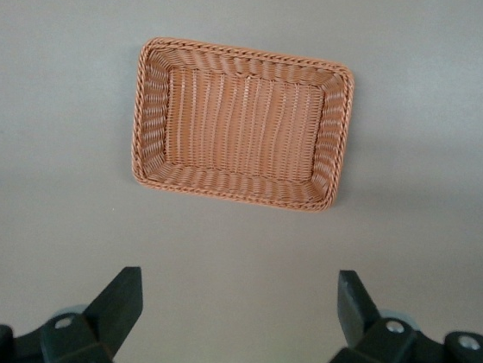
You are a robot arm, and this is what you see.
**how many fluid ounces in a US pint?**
There are 16 US fluid ounces in a US pint.

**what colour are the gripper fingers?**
Black

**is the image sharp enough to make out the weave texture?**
Yes, the weave is clearly visible and in focus.

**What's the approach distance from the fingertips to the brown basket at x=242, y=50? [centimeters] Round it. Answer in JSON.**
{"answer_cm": 38}

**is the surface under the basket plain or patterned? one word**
Plain

